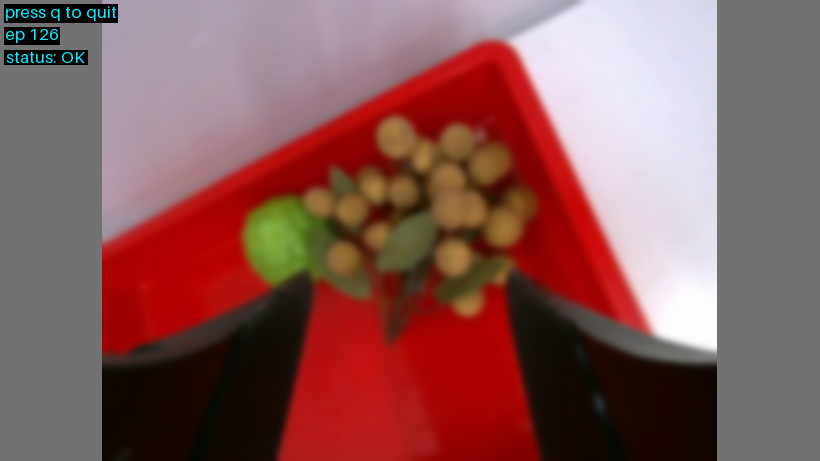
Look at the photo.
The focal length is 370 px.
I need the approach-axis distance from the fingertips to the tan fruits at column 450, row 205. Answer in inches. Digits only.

2.7

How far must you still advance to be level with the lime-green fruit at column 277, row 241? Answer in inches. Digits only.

3.2

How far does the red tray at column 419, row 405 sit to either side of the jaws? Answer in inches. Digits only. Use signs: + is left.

-0.3

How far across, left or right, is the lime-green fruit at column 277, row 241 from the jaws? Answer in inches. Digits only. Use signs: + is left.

3.7

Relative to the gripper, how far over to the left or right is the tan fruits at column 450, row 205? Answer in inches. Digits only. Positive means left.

-1.0

